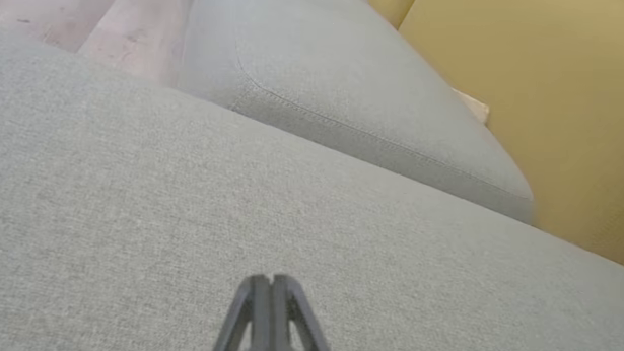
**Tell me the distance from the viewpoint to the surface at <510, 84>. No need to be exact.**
Estimated at 43 in.

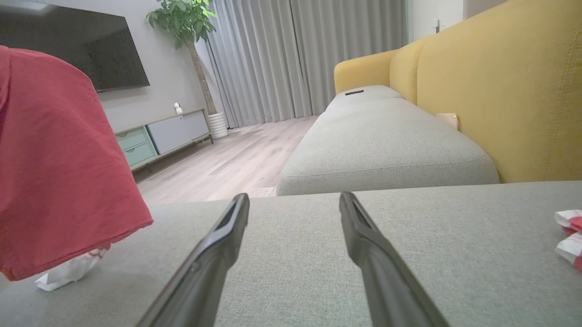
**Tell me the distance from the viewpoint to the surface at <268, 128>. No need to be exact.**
Estimated at 135 in.

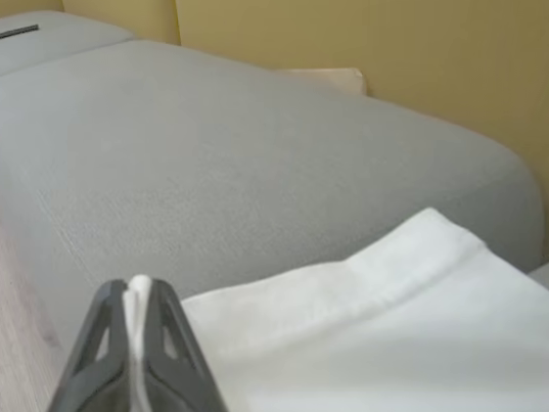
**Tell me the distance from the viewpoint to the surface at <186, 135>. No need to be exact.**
Estimated at 27 in.

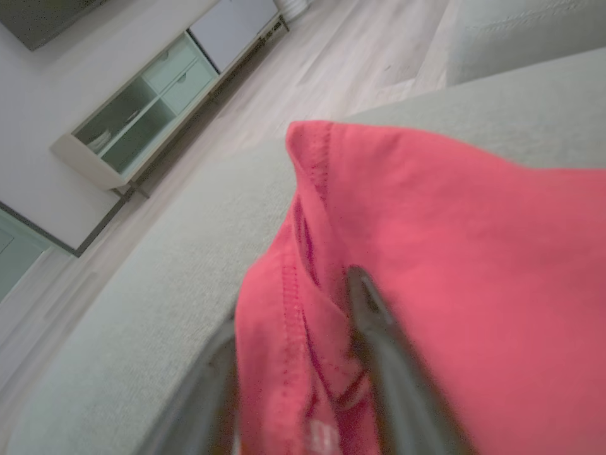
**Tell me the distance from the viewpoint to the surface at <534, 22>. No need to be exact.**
Estimated at 14 in.

